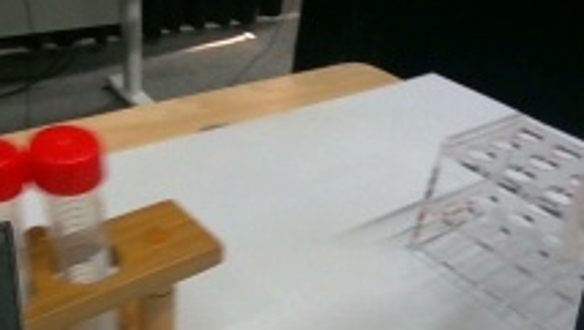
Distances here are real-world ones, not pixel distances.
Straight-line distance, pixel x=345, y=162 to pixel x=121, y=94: 1.578 m.
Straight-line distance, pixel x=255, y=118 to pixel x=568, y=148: 0.268 m.
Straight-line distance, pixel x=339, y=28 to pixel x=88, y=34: 1.127 m.
